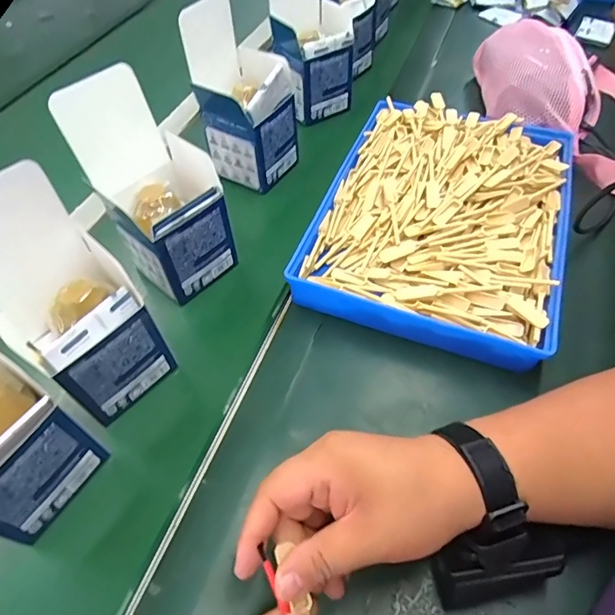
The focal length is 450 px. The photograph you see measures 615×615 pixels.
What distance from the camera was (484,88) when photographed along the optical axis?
625 millimetres

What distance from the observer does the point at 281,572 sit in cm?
24.8

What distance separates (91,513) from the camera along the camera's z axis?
351 millimetres

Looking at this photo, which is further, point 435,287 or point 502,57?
point 502,57

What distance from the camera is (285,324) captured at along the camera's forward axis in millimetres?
433

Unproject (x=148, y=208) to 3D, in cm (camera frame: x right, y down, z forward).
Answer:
(-14.4, -9.0, 40.5)

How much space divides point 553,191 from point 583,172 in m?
0.096

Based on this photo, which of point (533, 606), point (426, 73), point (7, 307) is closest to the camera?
point (533, 606)

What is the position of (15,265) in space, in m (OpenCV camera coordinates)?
(-0.214, -0.031, 0.326)

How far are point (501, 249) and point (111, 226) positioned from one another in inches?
14.76

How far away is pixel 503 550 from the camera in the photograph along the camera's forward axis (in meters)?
0.282

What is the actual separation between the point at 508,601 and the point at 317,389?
0.631 feet

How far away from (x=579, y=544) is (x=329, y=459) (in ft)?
0.615

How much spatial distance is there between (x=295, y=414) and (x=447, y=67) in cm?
62.1

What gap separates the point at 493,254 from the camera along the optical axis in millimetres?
431

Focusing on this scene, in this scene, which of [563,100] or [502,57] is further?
[502,57]

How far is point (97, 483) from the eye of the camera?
0.357 metres

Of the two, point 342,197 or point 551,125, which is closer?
point 342,197

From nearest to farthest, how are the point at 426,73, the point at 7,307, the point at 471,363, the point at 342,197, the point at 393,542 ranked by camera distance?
the point at 393,542
the point at 7,307
the point at 471,363
the point at 342,197
the point at 426,73

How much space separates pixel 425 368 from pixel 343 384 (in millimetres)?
74

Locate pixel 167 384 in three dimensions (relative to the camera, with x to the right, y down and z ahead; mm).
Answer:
(-124, 68, 397)

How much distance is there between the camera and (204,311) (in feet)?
1.582

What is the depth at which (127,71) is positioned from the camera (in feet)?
1.247
